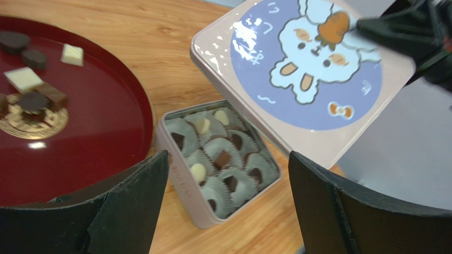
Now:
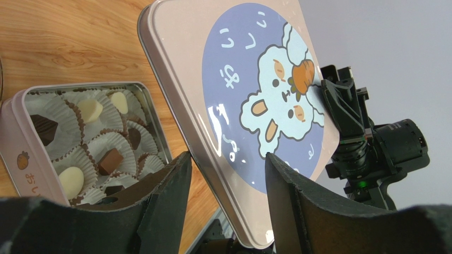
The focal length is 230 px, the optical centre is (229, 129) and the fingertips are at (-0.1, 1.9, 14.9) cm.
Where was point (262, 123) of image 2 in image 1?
[294, 79]
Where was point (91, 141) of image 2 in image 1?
[206, 145]
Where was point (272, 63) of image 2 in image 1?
[293, 33]
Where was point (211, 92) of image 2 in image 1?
[241, 73]
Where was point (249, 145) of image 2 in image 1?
[284, 97]
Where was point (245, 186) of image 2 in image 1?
[286, 125]
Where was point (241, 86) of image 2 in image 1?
[266, 59]
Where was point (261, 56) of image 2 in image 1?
[281, 32]
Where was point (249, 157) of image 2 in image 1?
[286, 105]
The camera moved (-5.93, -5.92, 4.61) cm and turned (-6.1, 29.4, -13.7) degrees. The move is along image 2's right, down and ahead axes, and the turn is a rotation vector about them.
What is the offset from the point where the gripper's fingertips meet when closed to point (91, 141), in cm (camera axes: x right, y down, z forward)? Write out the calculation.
Match in image 1: (206, 145)
Lens distortion: small
Corrected for the turn = (206, 145) rotated by (6.1, -29.4, 13.7) degrees = (68, 97)
Shift in y = 97 − 141 = -44 px
Pixels from centre = 97 − 129 = -32 px
Depth = (focal length × move down − pixels from centre × move ahead) / shift = (230 × (-5.92) − (-32) × 4.61) / (-44) = (-1361.6 − (-147.52)) / (-44) = -1214.08 / (-44) = 27.6 cm
Right of the camera = (x − centre x) × depth / focal length = (91 − 229) × 27.6 / 230 = -16.6 cm
Down from the camera = (y − centre y) × depth / focal length = (141 − 129) × 27.6 / 230 = 1.4 cm
Offset = (right, down, depth) − fingertips = (-16.6, 1.4, 27.6) − (-0.1, 1.9, 14.9) = (-16.5, -0.5, 12.7) cm
Would closing now pinch that exact spot? no
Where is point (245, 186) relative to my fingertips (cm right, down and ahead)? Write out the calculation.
Match in image 1: (286, 125)
Lens distortion: small
Corrected for the turn = (286, 125) rotated by (6.1, -29.4, 13.7) degrees = (169, 99)
Shift in y = 99 − 186 = -87 px
Pixels from centre = 99 − 129 = -30 px
Depth = (focal length × move down − pixels from centre × move ahead) / shift = (230 × (-5.92) − (-30) × 4.61) / (-87) = (-1361.6 − (-138.3)) / (-87) = -1223.3 / (-87) = 14.1 cm
Right of the camera = (x − centre x) × depth / focal length = (245 − 229) × 14.1 / 230 = 1.0 cm
Down from the camera = (y − centre y) × depth / focal length = (186 − 129) × 14.1 / 230 = 3.5 cm
Offset = (right, down, depth) − fingertips = (1.0, 3.5, 14.1) − (-0.1, 1.9, 14.9) = (1.1, 1.6, -0.8) cm
Would closing now pinch that exact spot? yes
